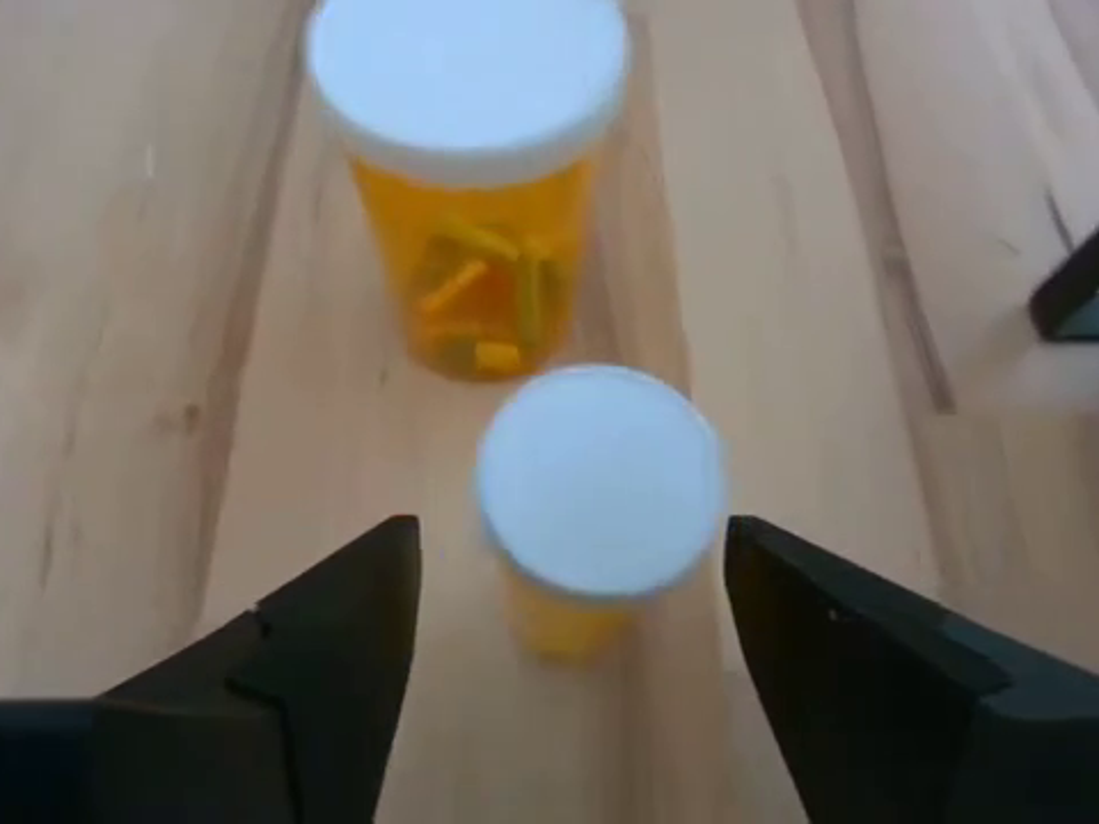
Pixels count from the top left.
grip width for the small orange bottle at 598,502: 26 mm
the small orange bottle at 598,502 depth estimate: 77 mm
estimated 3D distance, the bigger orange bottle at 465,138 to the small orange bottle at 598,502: 51 mm
